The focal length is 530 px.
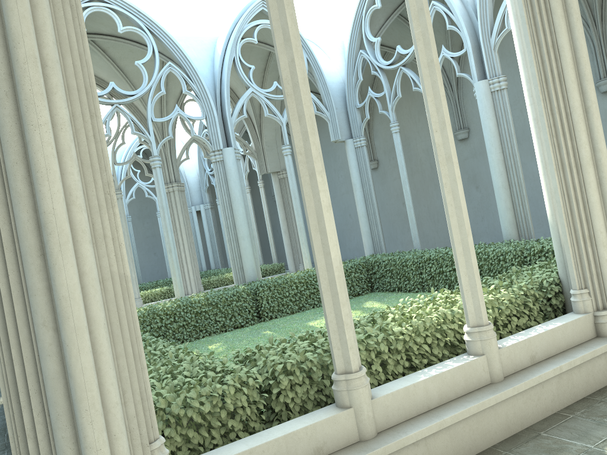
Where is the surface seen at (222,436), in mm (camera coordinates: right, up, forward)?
(-557, -1439, 3619)

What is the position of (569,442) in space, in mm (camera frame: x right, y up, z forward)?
(1863, -1506, 3684)

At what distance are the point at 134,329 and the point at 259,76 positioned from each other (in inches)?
597

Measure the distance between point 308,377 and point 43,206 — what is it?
231 cm

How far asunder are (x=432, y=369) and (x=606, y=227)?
7.47ft

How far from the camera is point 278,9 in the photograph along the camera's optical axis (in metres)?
3.57

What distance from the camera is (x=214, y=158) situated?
12.2m

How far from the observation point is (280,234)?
28143 millimetres

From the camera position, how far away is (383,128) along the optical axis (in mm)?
19655

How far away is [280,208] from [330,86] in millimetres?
5200

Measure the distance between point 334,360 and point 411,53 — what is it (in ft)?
32.6

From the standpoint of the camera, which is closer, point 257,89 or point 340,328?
point 340,328

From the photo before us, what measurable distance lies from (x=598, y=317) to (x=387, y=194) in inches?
604

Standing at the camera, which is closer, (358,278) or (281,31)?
(281,31)

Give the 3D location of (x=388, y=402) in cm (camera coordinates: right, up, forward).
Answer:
(59, -121, 362)

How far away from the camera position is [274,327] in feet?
33.8

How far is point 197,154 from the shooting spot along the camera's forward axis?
2659cm

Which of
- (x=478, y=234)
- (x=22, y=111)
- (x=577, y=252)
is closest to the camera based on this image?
(x=22, y=111)

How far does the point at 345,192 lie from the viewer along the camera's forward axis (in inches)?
880

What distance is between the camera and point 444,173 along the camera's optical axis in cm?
419

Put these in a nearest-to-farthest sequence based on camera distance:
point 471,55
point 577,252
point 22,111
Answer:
point 22,111, point 577,252, point 471,55

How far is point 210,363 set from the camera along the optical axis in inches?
169

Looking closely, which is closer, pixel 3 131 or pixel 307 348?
pixel 3 131
